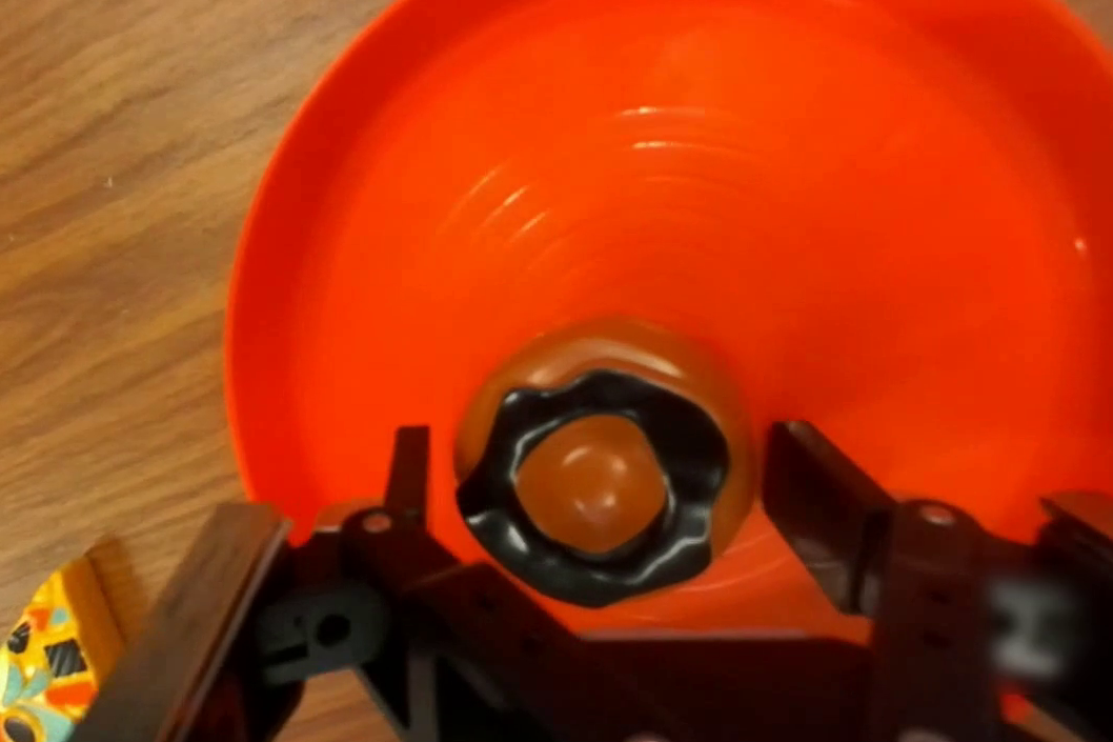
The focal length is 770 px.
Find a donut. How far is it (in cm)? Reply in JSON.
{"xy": [601, 484], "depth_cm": 15.1}
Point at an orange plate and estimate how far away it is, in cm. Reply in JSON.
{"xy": [363, 316], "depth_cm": 18.6}
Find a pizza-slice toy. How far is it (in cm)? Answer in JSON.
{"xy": [39, 669], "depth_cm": 21.0}
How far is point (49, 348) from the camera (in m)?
0.209
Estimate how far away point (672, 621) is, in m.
0.187
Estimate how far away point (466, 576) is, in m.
0.100
